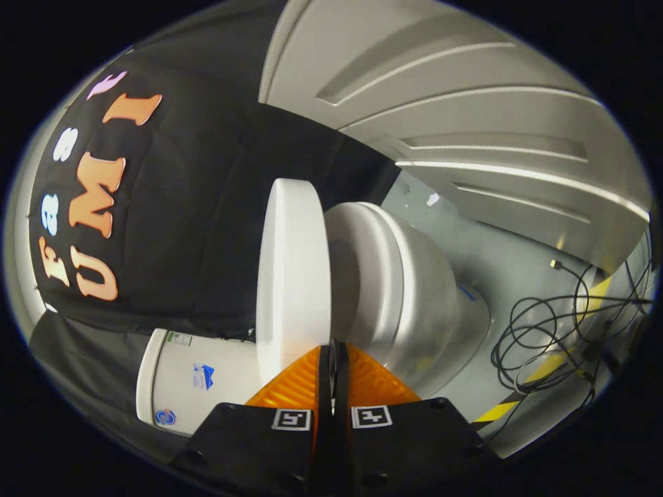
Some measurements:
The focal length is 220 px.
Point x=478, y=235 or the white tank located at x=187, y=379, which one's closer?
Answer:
white tank located at x=187, y=379
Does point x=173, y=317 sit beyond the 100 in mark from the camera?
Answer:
No
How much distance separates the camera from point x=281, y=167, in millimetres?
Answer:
972
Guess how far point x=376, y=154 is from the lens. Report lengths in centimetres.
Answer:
111.0
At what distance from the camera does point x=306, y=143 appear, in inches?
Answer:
37.5
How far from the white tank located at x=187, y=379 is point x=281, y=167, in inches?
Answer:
40.2
